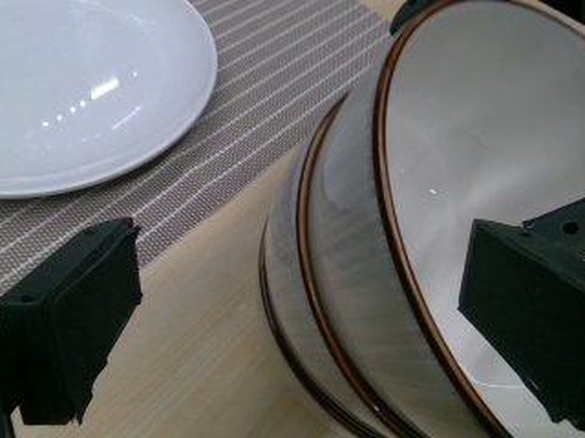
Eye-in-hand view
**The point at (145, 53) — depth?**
24.6 centimeters.

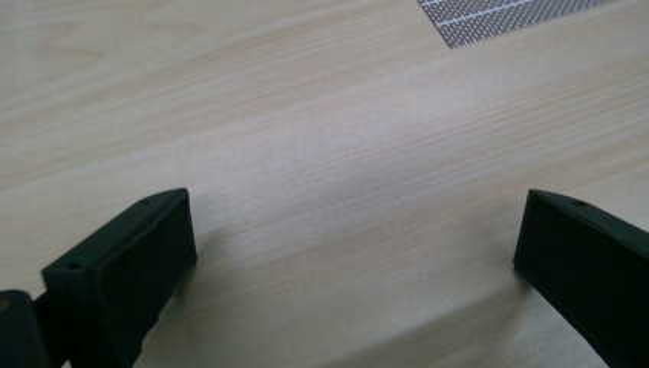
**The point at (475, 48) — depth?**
12.8 centimeters.

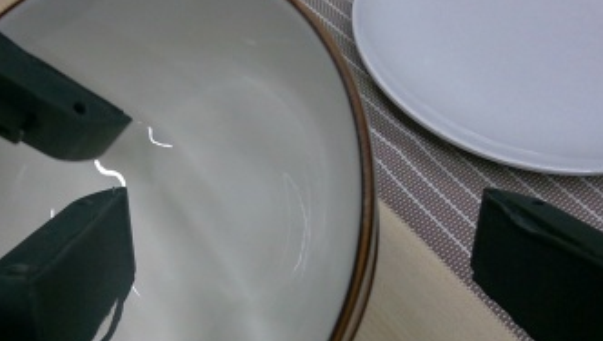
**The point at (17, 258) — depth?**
5.9 centimeters.

